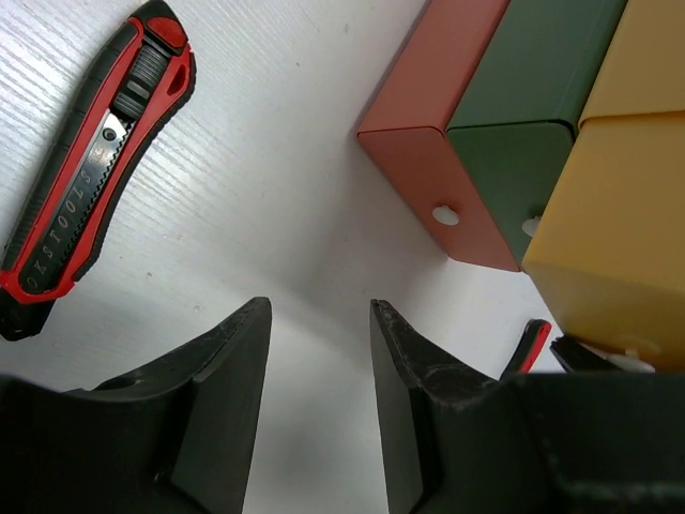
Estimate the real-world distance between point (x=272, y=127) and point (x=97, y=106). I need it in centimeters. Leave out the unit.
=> 10.3
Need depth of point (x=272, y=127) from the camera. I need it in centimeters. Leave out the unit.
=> 25.7
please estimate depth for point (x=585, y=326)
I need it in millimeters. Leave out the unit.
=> 214
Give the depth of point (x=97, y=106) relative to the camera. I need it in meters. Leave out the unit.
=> 0.177
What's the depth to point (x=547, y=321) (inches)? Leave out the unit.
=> 23.9
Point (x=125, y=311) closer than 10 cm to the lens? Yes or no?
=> no
